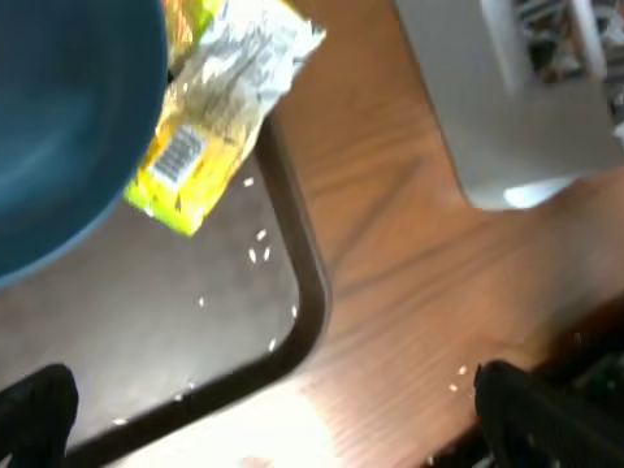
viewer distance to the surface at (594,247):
35.9 cm.
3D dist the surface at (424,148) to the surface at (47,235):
22.8 cm.
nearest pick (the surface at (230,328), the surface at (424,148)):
The surface at (230,328).
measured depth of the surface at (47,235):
17.5 cm.
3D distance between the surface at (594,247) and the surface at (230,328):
30.2 cm.
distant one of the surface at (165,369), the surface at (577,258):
The surface at (577,258).
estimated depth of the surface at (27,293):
19.9 cm.
